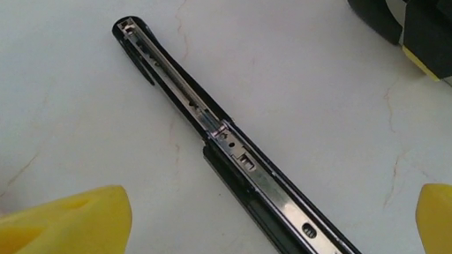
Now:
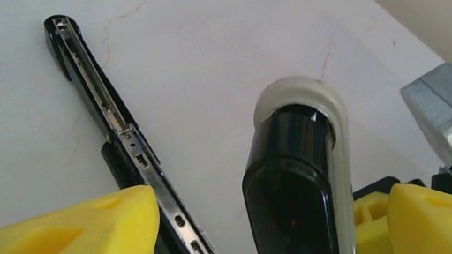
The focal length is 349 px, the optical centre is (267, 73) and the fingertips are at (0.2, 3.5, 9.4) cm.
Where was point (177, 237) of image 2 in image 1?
[308, 250]
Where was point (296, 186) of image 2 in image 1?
out of view
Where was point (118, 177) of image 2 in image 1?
[229, 185]
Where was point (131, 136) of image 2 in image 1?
[228, 134]
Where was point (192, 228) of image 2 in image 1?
[328, 238]
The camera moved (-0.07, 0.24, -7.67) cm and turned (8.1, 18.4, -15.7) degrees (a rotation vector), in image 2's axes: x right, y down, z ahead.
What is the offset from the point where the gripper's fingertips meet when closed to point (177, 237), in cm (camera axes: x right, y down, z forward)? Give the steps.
Match in image 1: (308, 250)
Lens distortion: small
With the camera's turn undone = (308, 250) rotated by (-8.1, -18.4, 15.7) degrees = (130, 315)
Disparity in y = 315 - 237 = 78 px
Pixels from centre = 315 - 73 = 242 px
Depth = (focal length * move down - pixels from centre * move ahead) / disparity = (349 * 0.24 - 242 * (-7.67)) / 78 = (83.76 - (-1856.14)) / 78 = 1939.9 / 78 = 24.9 cm
Right of the camera: about -6.5 cm
Down from the camera: about 11.9 cm
Offset = (right, down, depth) - fingertips = (-6.5, 11.9, 24.9) - (0.2, 3.5, 9.4) = (-6.7, 8.4, 15.5) cm
If I closed now, would that point be between the fingertips? no
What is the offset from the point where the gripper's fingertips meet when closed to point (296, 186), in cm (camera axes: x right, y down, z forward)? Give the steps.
Match in image 1: out of view, so can't triangulate
Depth by eye: about 9.9 cm
Right of the camera = (x - centre x) * depth / focal length = (296 - 267) * 9.9 / 349 = 0.8 cm
Down from the camera = (y - centre y) * depth / focal length = (186 - 73) * 9.9 / 349 = 3.2 cm
Offset = (right, down, depth) - fingertips = (0.8, 3.2, 9.9) - (0.2, 3.5, 9.4) = (0.6, -0.3, 0.5) cm
If I closed now, would that point be between the fingertips? maybe
